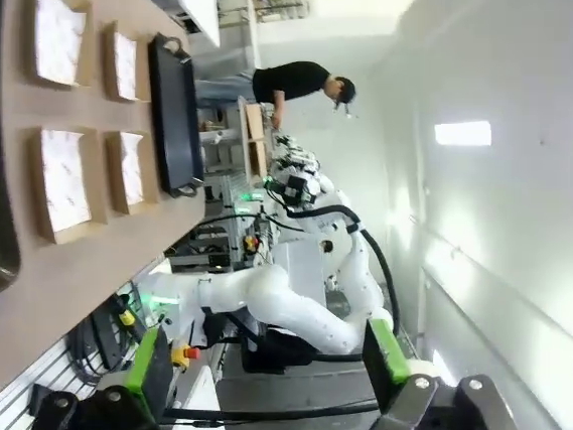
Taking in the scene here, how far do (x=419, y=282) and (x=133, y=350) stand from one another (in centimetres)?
385.3

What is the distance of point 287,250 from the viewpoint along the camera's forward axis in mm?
2565

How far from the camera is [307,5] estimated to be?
415.0cm

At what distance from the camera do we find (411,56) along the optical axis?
3.69m

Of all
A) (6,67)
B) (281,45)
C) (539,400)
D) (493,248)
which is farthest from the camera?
(281,45)

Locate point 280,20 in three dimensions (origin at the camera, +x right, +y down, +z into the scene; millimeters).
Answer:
(-66, -2427, 4120)

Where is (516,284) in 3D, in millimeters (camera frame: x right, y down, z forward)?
(1652, 504, 2233)

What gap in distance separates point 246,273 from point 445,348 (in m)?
3.21

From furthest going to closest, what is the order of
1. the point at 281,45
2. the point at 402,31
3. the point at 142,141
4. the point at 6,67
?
the point at 281,45 → the point at 402,31 → the point at 142,141 → the point at 6,67

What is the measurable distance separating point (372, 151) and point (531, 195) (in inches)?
111.21

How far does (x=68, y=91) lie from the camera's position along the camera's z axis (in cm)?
43.5

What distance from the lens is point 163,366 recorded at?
119mm

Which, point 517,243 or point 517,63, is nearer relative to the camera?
point 517,63

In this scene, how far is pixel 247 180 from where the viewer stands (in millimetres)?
2449

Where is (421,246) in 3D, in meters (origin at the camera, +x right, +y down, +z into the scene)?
(1.550, 0.361, 3.992)

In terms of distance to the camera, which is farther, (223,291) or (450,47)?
(450,47)

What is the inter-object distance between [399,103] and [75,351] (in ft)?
14.49

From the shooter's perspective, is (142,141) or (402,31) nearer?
(142,141)

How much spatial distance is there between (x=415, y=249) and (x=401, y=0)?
3.10 m

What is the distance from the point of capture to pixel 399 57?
13.263 ft

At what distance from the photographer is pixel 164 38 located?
781 mm

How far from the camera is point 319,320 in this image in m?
0.97

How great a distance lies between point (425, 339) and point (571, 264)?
8.508 ft
